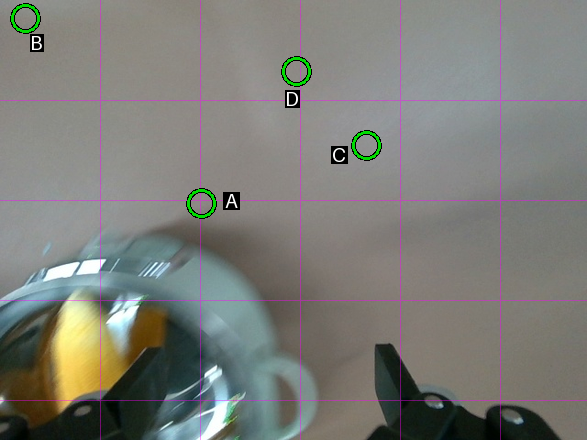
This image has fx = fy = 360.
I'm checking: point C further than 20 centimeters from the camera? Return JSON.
{"estimate": true}
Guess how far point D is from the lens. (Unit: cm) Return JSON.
{"estimate_cm": 35.2}
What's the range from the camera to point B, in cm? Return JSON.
{"estimate_cm": 33.7}
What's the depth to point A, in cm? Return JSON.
{"estimate_cm": 36.7}
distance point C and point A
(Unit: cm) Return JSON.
{"estimate_cm": 18.0}
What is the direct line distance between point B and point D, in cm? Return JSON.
{"estimate_cm": 26.4}
